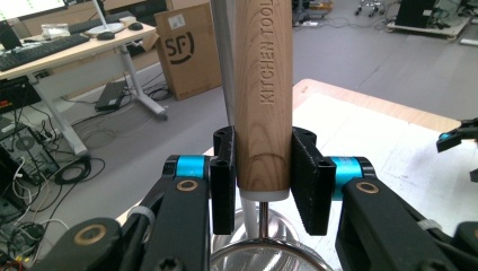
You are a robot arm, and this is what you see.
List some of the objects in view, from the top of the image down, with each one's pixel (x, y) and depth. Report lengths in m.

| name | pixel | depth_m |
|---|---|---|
| black computer mouse | [134, 26] | 1.448 |
| black computer keyboard | [81, 27] | 1.501 |
| black computer mouse | [105, 35] | 1.347 |
| brown cardboard box | [186, 44] | 1.789 |
| black computer keyboard | [20, 57] | 1.244 |
| wooden office desk | [50, 88] | 1.573 |
| wooden office desk | [399, 140] | 0.553 |
| black computer tower | [18, 142] | 1.339 |
| black computer tower | [8, 199] | 1.271 |

